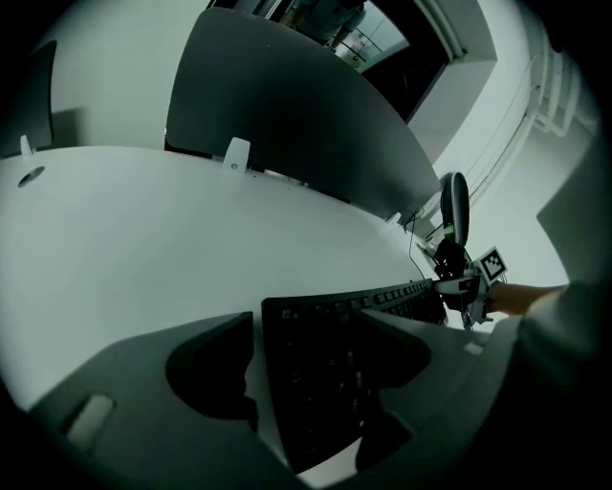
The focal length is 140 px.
Of the point at [421, 208] and the point at [206, 295], the more distant from the viewpoint is the point at [421, 208].
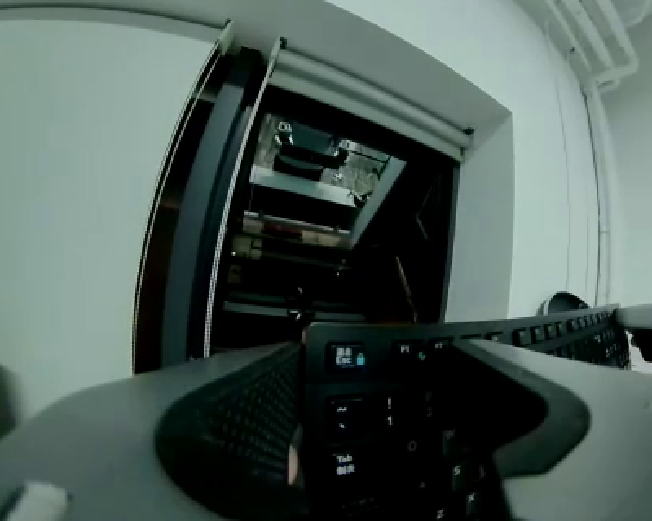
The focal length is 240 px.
Of the point at [489, 157] and the point at [253, 8], the more distant from the viewpoint is the point at [489, 157].
